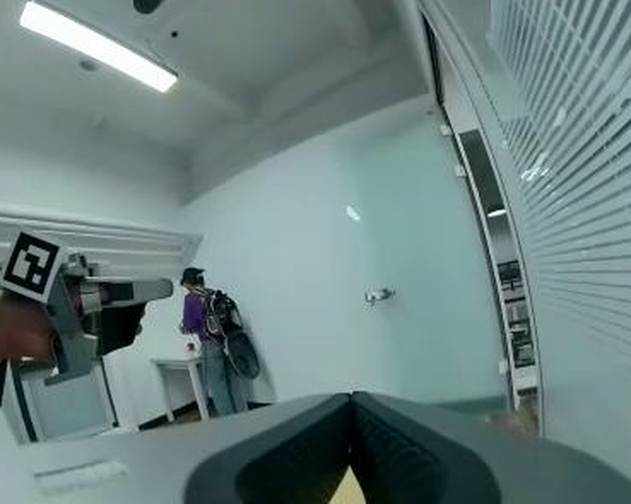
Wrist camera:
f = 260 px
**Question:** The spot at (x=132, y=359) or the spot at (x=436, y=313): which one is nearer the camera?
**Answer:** spot at (x=436, y=313)

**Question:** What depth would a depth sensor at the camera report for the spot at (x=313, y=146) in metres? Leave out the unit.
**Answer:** 2.19

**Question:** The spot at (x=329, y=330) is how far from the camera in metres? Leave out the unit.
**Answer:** 2.01

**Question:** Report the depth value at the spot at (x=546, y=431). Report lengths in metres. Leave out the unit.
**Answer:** 0.56

